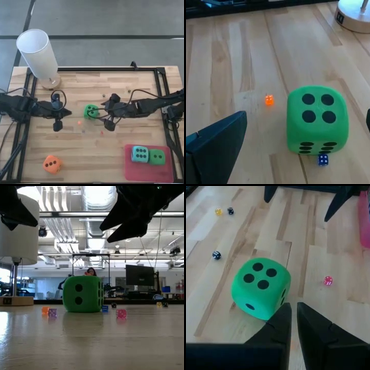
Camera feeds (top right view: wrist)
Depth-wise, along the approach, the die seen at (317, 125) lies in front of the fingers by 0.08 m.
For the jaws to point directly at the die seen at (317, 125), the camera frame direction is down.
